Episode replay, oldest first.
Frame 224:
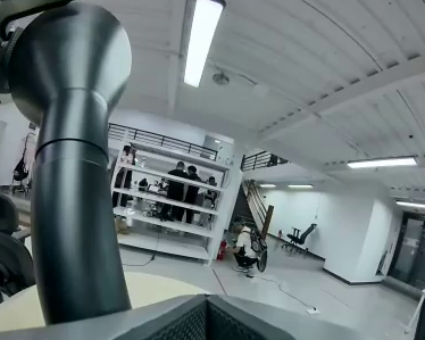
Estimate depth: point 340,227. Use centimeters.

Roughly 416 centimetres

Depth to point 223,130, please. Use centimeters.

Roughly 374 centimetres

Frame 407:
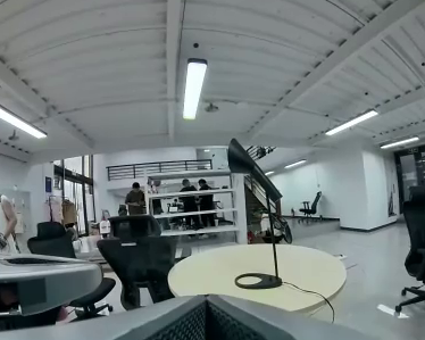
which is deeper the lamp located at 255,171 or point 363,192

Point 363,192

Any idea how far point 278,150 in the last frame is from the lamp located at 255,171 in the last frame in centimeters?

Roughly 601 centimetres

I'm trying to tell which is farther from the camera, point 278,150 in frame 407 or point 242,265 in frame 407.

Point 278,150 in frame 407

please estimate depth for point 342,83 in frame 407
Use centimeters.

Roughly 250 centimetres

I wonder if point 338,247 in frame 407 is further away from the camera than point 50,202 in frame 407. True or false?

False

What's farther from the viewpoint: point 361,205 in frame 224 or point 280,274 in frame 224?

Point 361,205 in frame 224

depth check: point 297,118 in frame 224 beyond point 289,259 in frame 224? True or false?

False

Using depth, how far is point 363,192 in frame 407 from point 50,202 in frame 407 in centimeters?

Roughly 886 centimetres

